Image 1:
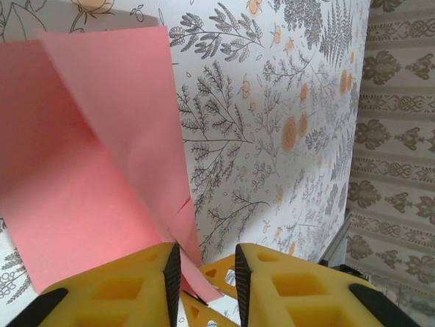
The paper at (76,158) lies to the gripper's left.
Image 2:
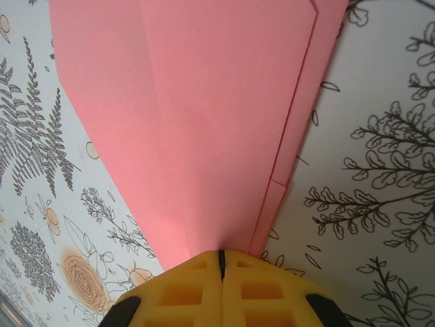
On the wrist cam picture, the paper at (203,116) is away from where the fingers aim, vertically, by 0.051 metres up.
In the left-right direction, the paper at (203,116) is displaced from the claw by 0.006 metres left.
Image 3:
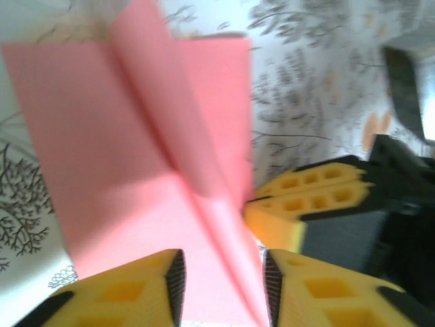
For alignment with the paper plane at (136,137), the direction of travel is left.
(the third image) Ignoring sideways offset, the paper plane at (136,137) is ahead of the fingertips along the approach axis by 0.029 metres.
